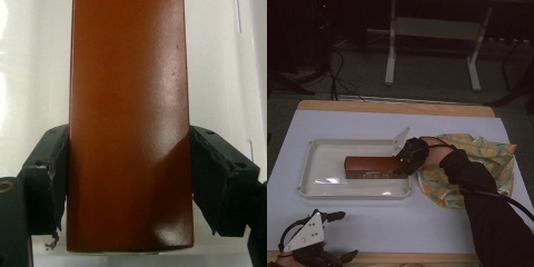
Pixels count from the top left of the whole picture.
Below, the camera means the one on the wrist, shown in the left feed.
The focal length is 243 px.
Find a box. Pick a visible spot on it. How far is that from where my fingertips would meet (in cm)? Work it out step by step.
Where the fingertips would meet: pixel (123, 147), depth ≈ 11.2 cm
Box: pixel (128, 111), depth ≈ 8.3 cm
Forward = object depth − fingertip depth = 8.3 − 11.2 = -2.9 cm
Right of the fingertips ≈ -0.1 cm
Down from the fingertips ≈ -1.4 cm
Total distance = √(forward² + right² + down²) = √((-2.9)² + (-0.1)² + (-1.4)²) = 3.2 cm
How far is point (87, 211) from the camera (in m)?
0.081
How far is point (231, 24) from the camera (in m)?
0.177
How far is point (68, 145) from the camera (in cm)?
8.4
